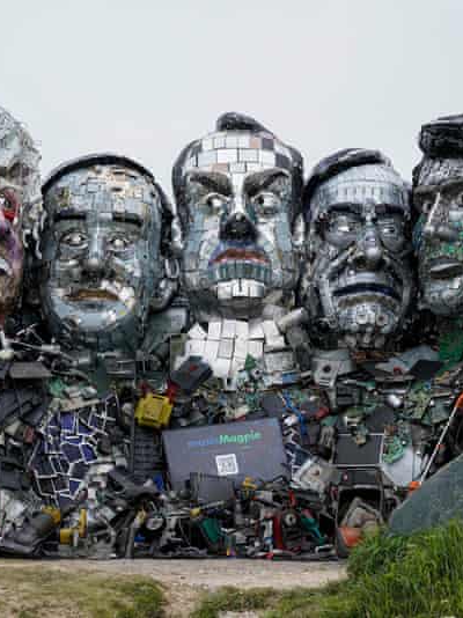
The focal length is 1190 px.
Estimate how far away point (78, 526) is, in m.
12.758
